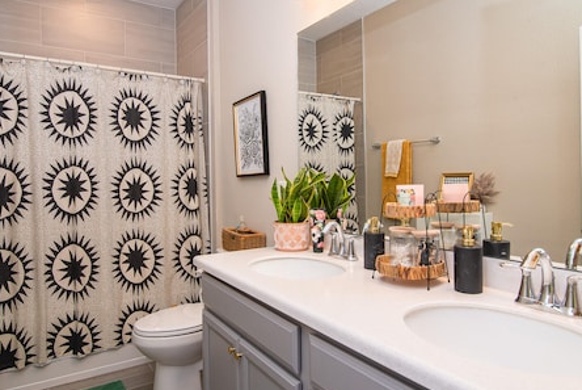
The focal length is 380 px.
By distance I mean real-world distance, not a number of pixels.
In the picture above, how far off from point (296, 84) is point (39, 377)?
2.23m

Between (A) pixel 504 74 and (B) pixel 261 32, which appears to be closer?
(A) pixel 504 74

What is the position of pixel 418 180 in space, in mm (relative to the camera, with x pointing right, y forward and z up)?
(437, 1336, 52)

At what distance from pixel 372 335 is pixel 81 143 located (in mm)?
2153

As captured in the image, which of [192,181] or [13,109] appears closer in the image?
[13,109]

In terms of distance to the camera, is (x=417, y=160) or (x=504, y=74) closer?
(x=504, y=74)

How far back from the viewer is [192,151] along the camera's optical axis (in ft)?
8.62

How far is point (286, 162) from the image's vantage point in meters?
1.97

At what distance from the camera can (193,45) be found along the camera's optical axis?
2.86 meters

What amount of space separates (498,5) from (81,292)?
2487 mm

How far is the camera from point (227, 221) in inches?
102

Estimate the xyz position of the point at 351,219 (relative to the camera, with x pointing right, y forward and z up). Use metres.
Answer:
(0.25, 1.64, -0.10)

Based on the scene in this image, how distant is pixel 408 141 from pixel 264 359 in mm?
868

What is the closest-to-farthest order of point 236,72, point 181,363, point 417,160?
point 417,160 < point 181,363 < point 236,72

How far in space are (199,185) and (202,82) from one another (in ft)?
2.37

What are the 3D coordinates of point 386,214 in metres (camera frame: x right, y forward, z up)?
(0.35, 1.42, -0.07)

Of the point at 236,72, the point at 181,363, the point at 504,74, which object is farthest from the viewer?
the point at 236,72

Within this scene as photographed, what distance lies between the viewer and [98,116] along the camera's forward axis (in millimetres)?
2325

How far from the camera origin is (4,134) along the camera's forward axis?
207 cm

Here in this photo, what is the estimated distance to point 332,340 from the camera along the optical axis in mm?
913

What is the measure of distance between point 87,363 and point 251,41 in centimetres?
219

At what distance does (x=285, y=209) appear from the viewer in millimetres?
1806

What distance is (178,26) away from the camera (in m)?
3.10
